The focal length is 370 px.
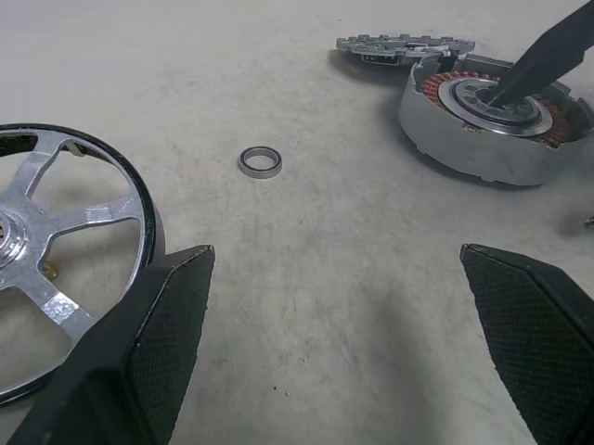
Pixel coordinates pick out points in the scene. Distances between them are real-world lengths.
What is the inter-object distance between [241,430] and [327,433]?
2.0 centimetres

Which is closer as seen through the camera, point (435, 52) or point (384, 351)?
point (384, 351)

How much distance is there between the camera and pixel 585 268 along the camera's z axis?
12.4cm

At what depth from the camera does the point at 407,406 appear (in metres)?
0.090

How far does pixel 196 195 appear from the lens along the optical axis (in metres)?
0.135

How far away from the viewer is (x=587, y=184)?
0.160 meters

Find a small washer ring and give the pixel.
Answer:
(259, 162)

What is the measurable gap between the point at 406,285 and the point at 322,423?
0.050 m

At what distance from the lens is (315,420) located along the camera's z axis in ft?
0.285

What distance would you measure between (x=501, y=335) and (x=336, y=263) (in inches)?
2.04

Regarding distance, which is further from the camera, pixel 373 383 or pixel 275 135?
pixel 275 135

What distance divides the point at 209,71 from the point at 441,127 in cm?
12.6

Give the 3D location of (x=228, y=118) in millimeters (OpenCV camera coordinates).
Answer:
(-32, -51, 170)

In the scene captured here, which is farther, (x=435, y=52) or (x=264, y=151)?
(x=435, y=52)

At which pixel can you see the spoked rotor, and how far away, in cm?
(36, 222), 8.4 cm

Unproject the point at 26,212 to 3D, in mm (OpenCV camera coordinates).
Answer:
(-64, -3, 85)

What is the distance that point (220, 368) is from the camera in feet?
0.302

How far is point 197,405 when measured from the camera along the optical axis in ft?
0.277

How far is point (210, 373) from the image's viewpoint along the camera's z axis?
3.57 inches
